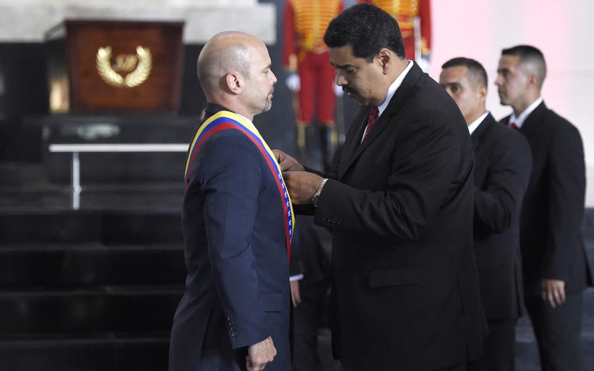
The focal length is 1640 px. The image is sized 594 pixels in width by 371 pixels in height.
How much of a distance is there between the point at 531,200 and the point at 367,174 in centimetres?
253

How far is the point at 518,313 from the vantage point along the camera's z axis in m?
6.24

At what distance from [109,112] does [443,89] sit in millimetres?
8711

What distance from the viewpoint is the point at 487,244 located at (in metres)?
6.04

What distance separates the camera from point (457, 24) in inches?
662

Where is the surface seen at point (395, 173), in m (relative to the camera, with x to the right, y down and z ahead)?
(0.26, -0.03, 4.37)

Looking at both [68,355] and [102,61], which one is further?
[102,61]

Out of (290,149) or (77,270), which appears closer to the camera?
(77,270)

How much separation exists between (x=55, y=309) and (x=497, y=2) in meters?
9.38

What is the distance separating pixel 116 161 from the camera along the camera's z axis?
12.8 m

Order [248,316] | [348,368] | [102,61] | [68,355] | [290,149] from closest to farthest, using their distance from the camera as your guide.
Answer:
[248,316] → [348,368] → [68,355] → [102,61] → [290,149]

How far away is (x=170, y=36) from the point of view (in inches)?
525

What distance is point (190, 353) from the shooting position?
424 centimetres

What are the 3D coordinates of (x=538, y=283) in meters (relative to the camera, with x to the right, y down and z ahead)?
(1.02, 0.41, 6.89)

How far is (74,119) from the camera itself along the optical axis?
41.9 ft

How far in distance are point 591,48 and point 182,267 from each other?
8932 mm

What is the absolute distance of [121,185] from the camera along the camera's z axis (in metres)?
12.8

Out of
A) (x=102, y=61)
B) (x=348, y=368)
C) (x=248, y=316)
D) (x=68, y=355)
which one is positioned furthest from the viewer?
(x=102, y=61)

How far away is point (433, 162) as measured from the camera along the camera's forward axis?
171 inches

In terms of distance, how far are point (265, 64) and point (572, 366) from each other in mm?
3108

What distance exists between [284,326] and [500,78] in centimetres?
320

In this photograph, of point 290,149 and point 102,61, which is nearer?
point 102,61

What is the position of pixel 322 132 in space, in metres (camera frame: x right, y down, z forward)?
(0.22, -0.45, 14.05)
